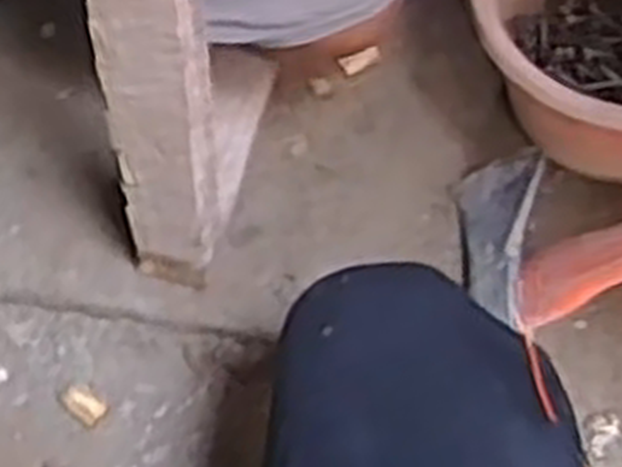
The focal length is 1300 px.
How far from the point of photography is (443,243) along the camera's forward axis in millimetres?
972

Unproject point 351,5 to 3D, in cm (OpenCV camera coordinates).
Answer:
(2.5, -14.2, 80.7)

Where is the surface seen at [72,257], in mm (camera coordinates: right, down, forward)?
(-172, 17, 951)

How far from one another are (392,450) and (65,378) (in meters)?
0.372

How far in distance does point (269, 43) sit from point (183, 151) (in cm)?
10.2

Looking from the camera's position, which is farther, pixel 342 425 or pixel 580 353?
pixel 580 353

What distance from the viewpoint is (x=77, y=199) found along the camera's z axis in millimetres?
968

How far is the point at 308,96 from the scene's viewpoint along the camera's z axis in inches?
39.49

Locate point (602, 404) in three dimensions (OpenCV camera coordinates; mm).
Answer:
(208, 122, 923)

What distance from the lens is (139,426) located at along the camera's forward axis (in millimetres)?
925

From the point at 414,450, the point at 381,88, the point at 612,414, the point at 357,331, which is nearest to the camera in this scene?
the point at 414,450

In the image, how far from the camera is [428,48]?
102.5 cm

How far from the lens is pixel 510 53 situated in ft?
2.768

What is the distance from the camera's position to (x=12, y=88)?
39.24 inches

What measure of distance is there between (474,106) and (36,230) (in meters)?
0.346

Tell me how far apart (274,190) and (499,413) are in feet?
1.240

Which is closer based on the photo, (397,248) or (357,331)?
(357,331)

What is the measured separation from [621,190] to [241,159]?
0.943 ft

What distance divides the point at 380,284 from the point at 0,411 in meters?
0.346

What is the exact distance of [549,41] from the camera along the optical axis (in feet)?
3.200

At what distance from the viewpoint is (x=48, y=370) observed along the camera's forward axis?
37.09 inches

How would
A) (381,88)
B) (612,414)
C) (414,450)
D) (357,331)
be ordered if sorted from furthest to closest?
(381,88)
(612,414)
(357,331)
(414,450)
